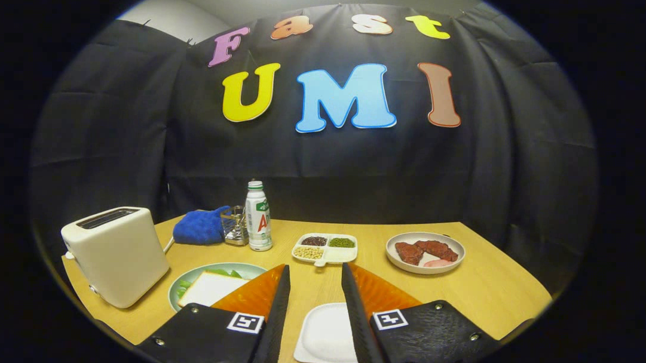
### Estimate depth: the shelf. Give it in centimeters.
I can't find the shelf in this picture.

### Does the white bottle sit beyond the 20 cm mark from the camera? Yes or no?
Yes

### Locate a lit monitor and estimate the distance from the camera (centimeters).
I don't see the lit monitor anywhere in the frame.

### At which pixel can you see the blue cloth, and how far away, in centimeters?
x=201, y=227, 50 cm

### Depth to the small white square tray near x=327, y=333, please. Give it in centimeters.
Roughly 19 cm

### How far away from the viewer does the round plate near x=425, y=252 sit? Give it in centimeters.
Roughly 42 cm

